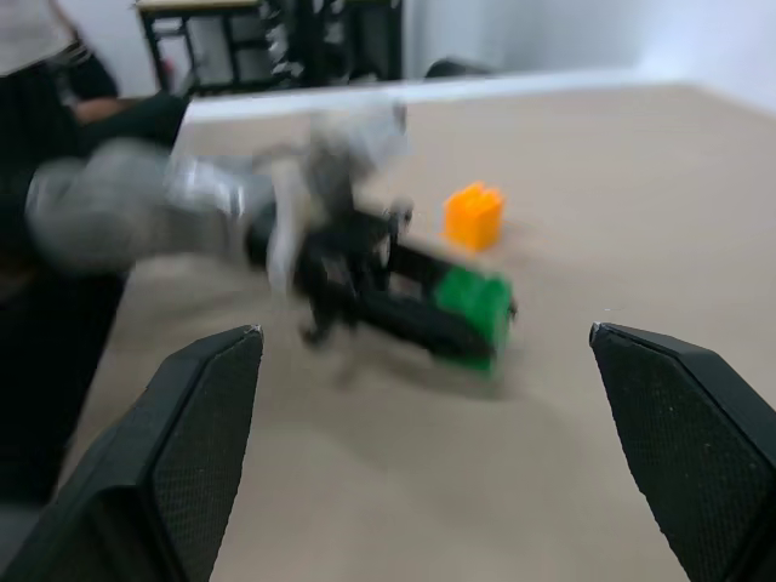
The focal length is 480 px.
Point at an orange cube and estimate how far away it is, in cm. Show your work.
Location: (473, 209)
Endpoints: (474, 183), (474, 250)
Span in the image = 250 - 183 = 67 px
Real span: about 5.2 cm
Distance from the camera = focal length * real span / span in the image = 480 * 5.2 / 67 = 37.3 cm
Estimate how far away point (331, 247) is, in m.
0.256
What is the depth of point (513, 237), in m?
0.383
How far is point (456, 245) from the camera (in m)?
0.376
